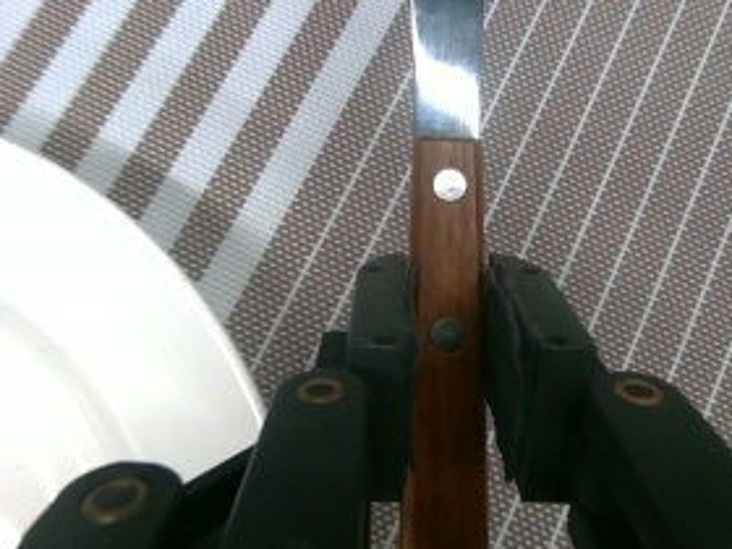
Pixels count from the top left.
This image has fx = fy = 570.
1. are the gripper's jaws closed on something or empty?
they're closed around a wooden handle.
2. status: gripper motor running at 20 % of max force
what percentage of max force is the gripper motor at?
20 %
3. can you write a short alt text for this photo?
a black gripper holds a wooden-handled knife over a striped mat beside a white plate.
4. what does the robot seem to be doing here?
it seems to be picking up or placing a knife next to a plate.
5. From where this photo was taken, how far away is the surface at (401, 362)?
3.0 inches.
